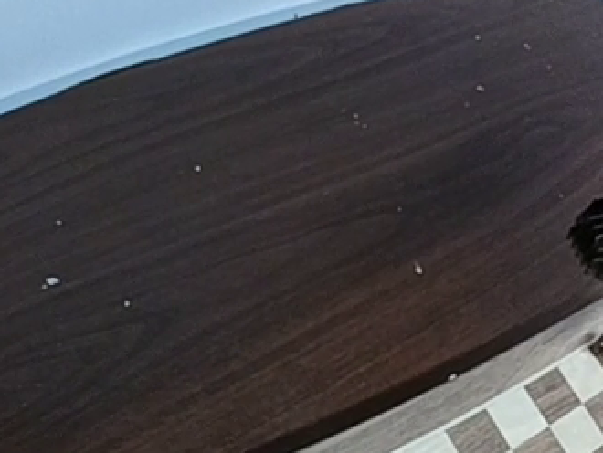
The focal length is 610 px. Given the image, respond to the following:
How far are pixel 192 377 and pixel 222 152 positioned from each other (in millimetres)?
184

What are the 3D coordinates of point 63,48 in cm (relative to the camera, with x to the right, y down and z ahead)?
(-21.0, -15.5, 49.8)

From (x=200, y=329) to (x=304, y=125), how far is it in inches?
7.91

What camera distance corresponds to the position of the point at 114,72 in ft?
1.69

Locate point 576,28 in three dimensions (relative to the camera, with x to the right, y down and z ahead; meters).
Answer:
(0.327, -0.238, 0.660)

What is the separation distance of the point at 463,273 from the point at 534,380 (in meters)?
0.10

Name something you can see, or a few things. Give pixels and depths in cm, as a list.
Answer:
- table (154, 404): 34.8 cm

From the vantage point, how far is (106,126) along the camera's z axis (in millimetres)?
475

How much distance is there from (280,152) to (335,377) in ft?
0.62

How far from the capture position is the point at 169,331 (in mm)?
378

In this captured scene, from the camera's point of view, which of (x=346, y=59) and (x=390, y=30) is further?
(x=390, y=30)

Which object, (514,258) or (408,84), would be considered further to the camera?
(408,84)

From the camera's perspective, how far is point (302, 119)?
503mm

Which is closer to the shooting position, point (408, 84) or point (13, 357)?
point (13, 357)

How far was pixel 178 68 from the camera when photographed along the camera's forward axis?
524 mm

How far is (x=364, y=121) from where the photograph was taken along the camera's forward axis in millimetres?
510

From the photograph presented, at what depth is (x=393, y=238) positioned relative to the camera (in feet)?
1.45

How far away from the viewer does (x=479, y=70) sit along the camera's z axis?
0.58 metres
